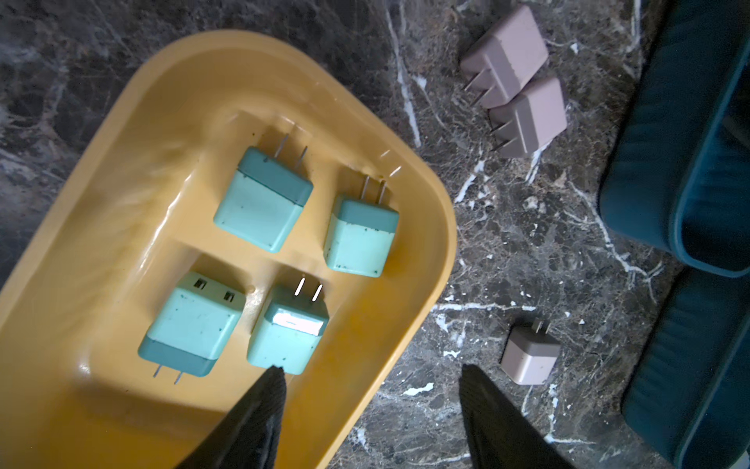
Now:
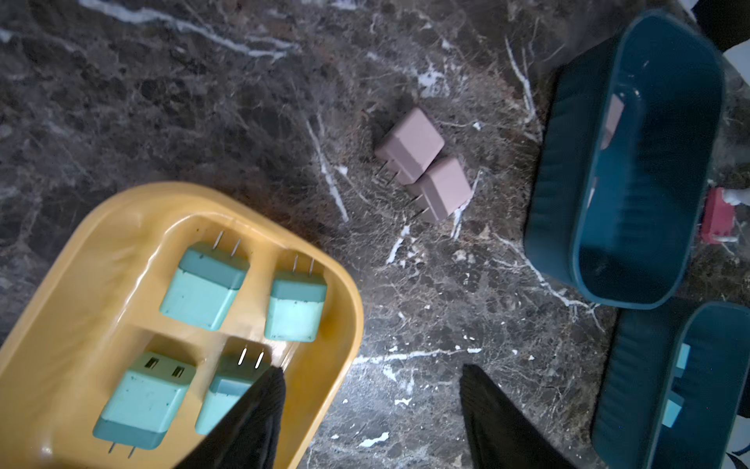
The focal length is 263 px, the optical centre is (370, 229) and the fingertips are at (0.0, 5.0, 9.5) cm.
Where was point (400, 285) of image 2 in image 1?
[465, 229]
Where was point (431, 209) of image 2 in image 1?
[520, 139]
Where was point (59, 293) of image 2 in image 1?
[96, 185]
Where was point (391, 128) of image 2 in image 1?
[487, 31]
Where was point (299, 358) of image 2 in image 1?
[356, 297]
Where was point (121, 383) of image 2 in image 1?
[170, 301]
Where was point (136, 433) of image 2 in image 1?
[185, 357]
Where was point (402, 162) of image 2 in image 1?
[499, 74]
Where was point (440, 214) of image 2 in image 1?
[529, 146]
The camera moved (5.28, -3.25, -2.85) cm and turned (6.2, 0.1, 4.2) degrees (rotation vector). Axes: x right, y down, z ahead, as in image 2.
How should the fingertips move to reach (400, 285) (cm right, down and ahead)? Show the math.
Same point in image 1: (465, 229)
Lens distortion: small
With the camera's turn undone = (465, 229) rotated by (-6.2, -0.1, -4.2) degrees = (466, 251)
Disparity in x = 466 - 400 = 66 px
Pixels from centre = 466 - 370 = 96 px
Depth = (focal length * move right - pixels from centre * move ahead) / disparity = (263 * 5.28 - 96 * (-2.85)) / 66 = (1388.64 - (-273.6)) / 66 = 1662.24 / 66 = 25.2 cm
Right of the camera ~ 2.9 cm
Down from the camera ~ 5.1 cm
From the fingertips = (right, down, depth) - fingertips = (2.9, 5.1, 25.2) - (0.0, 5.0, 9.5) = (2.9, 0.1, 15.7) cm
Between the fingers? no
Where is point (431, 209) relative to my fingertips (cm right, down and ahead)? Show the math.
Same point in image 1: (520, 139)
Lens distortion: small
With the camera's turn undone = (520, 139) rotated by (-6.2, -0.1, -4.2) degrees = (509, 160)
Disparity in x = 509 - 431 = 78 px
Pixels from centre = 509 - 370 = 139 px
Depth = (focal length * move right - pixels from centre * move ahead) / disparity = (263 * 5.28 - 139 * (-2.85)) / 78 = (1388.64 - (-396.15)) / 78 = 1784.79 / 78 = 22.9 cm
Right of the camera = (x - centre x) * depth / focal length = (431 - 370) * 22.9 / 263 = 5.3 cm
Down from the camera = (y - centre y) * depth / focal length = (209 - 229) * 22.9 / 263 = -1.7 cm
From the fingertips = (right, down, depth) - fingertips = (5.3, -1.7, 22.9) - (0.0, 5.0, 9.5) = (5.3, -6.7, 13.4) cm
Between the fingers? no
